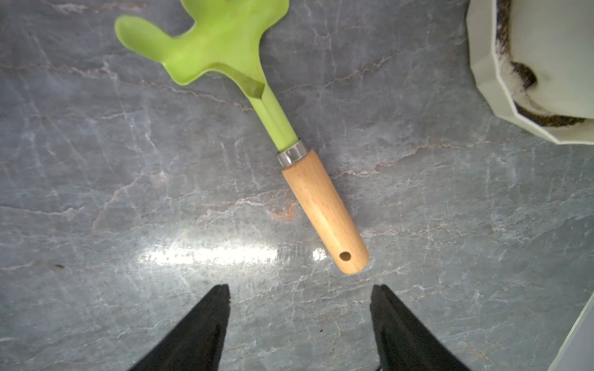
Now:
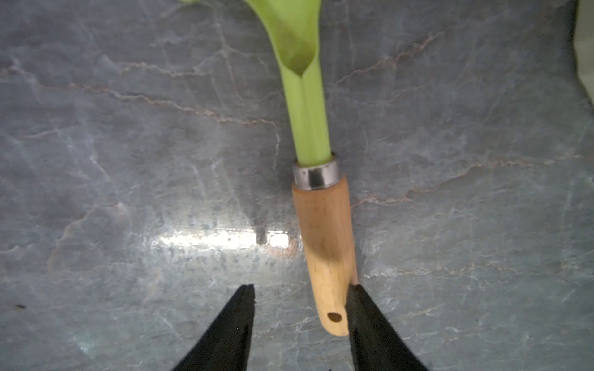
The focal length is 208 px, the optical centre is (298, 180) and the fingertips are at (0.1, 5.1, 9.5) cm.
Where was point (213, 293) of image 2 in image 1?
[227, 252]
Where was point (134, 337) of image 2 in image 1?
[154, 298]
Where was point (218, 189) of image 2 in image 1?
[238, 161]
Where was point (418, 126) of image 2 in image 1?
[379, 117]
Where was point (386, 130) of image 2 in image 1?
[358, 120]
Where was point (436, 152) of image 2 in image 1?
[393, 136]
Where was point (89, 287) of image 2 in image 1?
[123, 247]
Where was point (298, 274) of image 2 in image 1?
[296, 234]
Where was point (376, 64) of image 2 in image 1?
[350, 75]
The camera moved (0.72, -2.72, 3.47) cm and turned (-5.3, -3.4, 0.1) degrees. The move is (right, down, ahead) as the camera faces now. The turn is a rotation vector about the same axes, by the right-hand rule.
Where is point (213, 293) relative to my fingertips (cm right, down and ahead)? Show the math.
Same point in image 1: (227, 252)
Lens distortion: small
With the camera's turn undone = (227, 252) rotated by (5.3, 3.4, -0.1) degrees = (242, 230)
Parallax in y = 230 - 293 = -63 px
Pixels from centre = 230 - 180 = 50 px
Depth = (focal length * move down - pixels from centre * move ahead) / parallax = (208 * (-2.72) - 50 * 3.47) / (-63) = (-565.76 - 173.5) / (-63) = -739.26 / (-63) = 11.7 cm
Right of the camera ≈ -4.8 cm
Down from the camera ≈ 5.9 cm
From the fingertips = (right, down, depth) - fingertips = (-4.8, 5.9, 11.7) - (0.1, 5.1, 9.5) = (-4.9, 0.8, 2.2) cm
Between the fingers? no
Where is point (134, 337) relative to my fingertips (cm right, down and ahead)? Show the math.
Same point in image 1: (154, 298)
Lens distortion: small
With the camera's turn undone = (154, 298) rotated by (5.3, 3.4, -0.1) degrees = (178, 270)
Parallax in y = 270 - 337 = -67 px
Pixels from centre = 270 - 180 = 90 px
Depth = (focal length * move down - pixels from centre * move ahead) / parallax = (208 * (-2.72) - 90 * 3.47) / (-67) = (-565.76 - 312.3) / (-67) = -878.06 / (-67) = 13.1 cm
Right of the camera ≈ -10.3 cm
Down from the camera ≈ 9.3 cm
From the fingertips = (right, down, depth) - fingertips = (-10.3, 9.3, 13.1) - (0.1, 5.1, 9.5) = (-10.4, 4.2, 3.6) cm
Between the fingers? no
